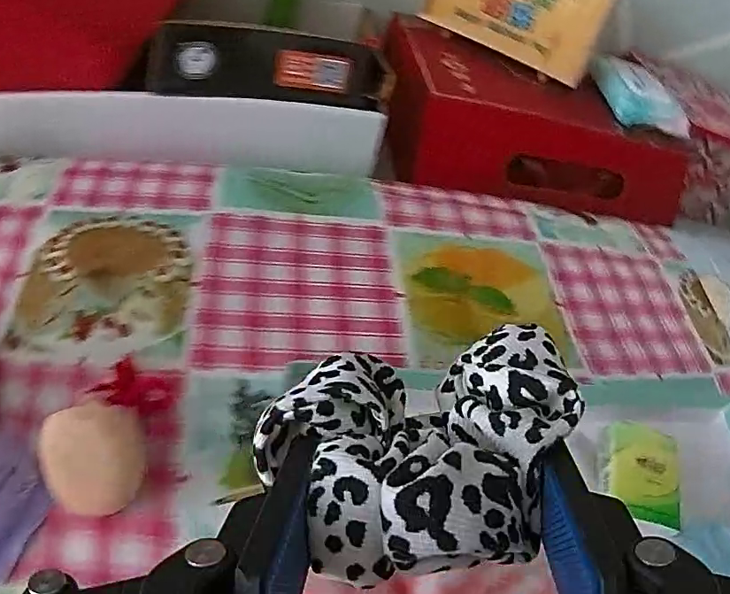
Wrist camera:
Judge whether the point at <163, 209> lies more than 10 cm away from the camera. Yep.
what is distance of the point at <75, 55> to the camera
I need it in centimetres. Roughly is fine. About 37 cm.
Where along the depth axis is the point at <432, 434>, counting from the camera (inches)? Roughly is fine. About 5 in.
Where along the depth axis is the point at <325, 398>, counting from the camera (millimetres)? About 125 mm.
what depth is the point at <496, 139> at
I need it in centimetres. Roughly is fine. About 49 cm.
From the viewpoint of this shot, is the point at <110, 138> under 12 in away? Nope.
